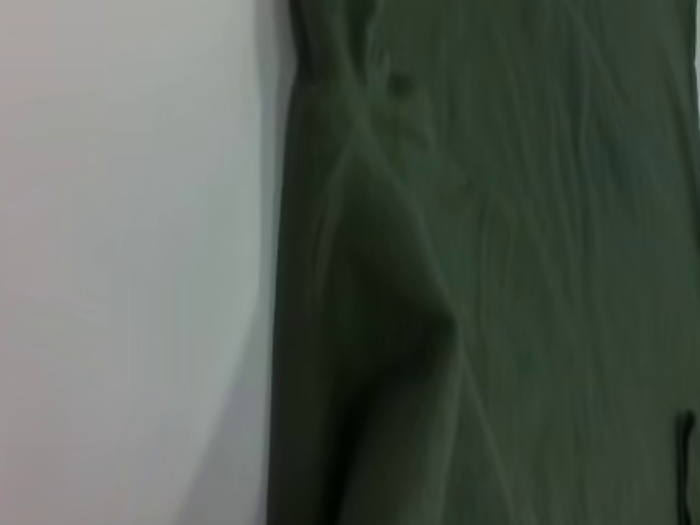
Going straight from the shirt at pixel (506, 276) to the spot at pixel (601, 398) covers 9.7 cm.
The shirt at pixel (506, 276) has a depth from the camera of 33.1 cm.
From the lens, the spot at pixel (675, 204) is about 59.2 cm away.
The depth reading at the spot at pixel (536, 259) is 36.0 cm.
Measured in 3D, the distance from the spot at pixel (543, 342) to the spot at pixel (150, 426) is 20.3 cm.
